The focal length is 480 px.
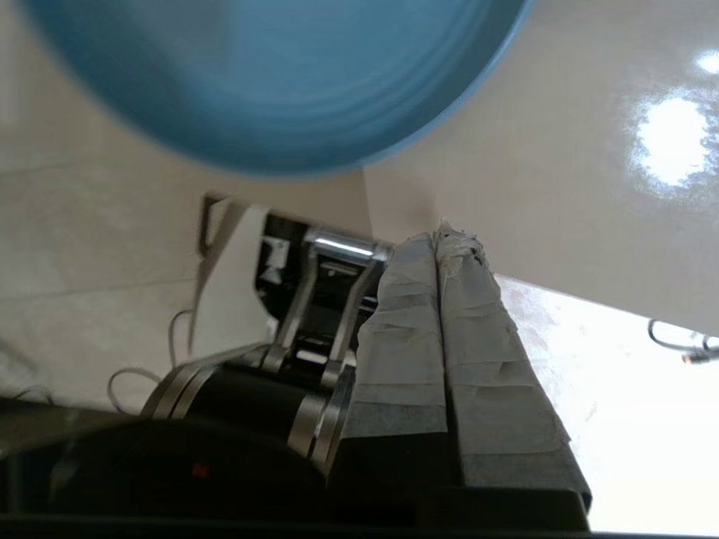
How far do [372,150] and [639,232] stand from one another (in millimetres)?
137

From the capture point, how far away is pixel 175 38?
220mm

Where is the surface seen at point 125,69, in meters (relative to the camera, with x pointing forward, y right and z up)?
(0.214, -0.101, 0.086)

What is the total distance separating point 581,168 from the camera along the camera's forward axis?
0.220 meters

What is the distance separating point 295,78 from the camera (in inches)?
8.68

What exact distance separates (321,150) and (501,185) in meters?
0.087

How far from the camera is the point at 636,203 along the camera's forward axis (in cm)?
22.1

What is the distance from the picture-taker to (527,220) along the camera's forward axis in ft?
0.757

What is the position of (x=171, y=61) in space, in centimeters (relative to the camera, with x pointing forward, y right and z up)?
(22.1, -8.4, 9.3)

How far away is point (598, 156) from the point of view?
0.712 feet

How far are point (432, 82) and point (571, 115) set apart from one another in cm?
6.8

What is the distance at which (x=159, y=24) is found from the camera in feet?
0.716

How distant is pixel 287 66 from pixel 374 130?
51 mm

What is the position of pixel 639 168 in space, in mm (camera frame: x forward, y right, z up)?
(215, 132, 48)

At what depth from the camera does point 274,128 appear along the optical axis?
0.223m

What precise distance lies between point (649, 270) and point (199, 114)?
229 mm

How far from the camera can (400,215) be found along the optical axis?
0.789ft

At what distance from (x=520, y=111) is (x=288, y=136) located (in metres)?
0.107
